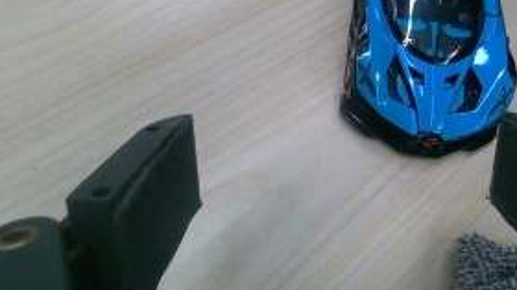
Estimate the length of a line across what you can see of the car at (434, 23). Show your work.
Physical size ≈ 6.5 cm
Endpoints: (351, 23), (503, 23)
Apparent size = 503 - 351 = 152 px
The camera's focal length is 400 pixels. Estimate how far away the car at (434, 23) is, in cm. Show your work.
Distance from the camera = focal length * physical size / apparent size = 400 * 6.5 / 152 = 17.1 cm
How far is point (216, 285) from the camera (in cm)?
13.6
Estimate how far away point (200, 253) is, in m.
0.140
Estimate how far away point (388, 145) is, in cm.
16.6
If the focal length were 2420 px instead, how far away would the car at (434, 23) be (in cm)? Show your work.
Distance from the camera = focal length * physical size / apparent size = 2420 * 6.5 / 152 = 103.5 cm
